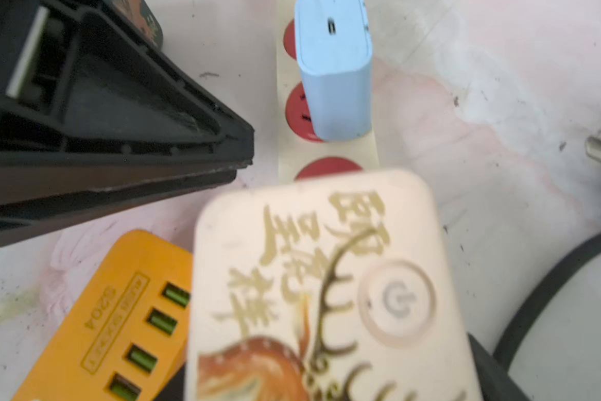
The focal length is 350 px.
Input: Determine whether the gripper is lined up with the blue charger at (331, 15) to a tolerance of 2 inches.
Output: no
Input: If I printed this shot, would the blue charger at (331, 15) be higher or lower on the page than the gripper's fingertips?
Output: higher
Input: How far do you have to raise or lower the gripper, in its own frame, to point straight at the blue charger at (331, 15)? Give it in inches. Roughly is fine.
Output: up 3 inches
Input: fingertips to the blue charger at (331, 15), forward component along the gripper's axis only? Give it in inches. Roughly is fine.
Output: around 3 inches
